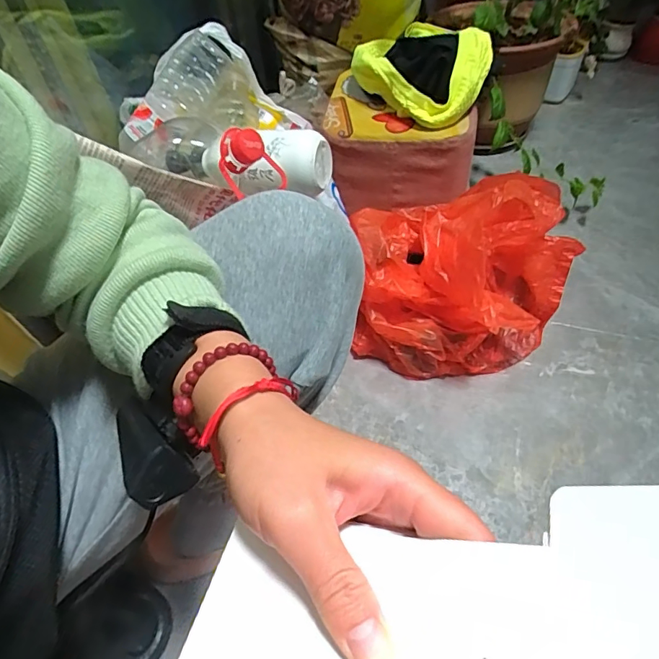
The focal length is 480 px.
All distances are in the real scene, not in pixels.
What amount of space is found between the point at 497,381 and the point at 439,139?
1.304ft

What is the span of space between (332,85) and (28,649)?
978 millimetres

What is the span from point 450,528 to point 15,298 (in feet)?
0.883

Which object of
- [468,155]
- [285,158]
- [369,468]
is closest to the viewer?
[369,468]

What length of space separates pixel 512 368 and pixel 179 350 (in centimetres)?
62.5

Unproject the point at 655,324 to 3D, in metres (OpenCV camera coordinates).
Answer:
(0.532, -0.008, 0.776)

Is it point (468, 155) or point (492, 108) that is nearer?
point (468, 155)

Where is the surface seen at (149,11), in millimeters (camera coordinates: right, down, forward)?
(-385, -681, 1019)

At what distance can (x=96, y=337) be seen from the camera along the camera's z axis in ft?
0.927

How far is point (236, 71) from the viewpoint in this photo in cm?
66.1

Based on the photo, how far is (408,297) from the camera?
0.683 meters

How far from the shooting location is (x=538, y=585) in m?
0.132

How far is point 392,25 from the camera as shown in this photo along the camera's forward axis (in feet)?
2.919

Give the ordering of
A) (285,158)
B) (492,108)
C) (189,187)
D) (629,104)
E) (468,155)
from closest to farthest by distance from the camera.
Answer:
(189,187) → (285,158) → (468,155) → (492,108) → (629,104)

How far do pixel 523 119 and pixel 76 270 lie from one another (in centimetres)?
118.7

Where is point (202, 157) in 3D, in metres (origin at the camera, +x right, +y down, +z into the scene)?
(-0.156, -0.213, 0.588)

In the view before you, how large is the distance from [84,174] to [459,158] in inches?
25.79

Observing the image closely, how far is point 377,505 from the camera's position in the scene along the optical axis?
0.571 feet

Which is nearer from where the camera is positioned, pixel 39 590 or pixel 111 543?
pixel 39 590

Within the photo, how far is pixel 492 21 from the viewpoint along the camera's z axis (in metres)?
0.930

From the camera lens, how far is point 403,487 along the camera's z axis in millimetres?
168

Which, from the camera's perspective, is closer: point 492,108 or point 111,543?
point 111,543

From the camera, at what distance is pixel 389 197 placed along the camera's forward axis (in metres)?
0.852
